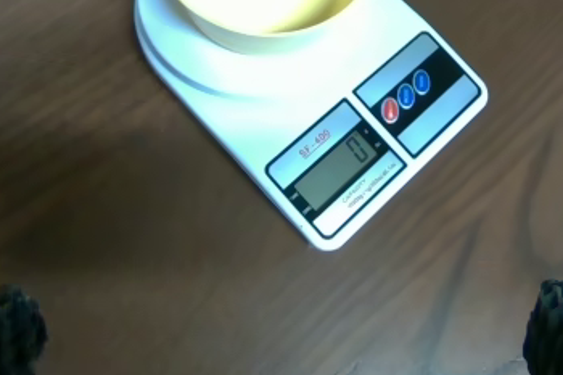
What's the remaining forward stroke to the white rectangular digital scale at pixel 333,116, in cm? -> Approximately 21.6 centimeters
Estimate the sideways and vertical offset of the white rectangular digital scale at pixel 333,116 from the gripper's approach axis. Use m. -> Right by 0.026 meters; down by 0.056 meters
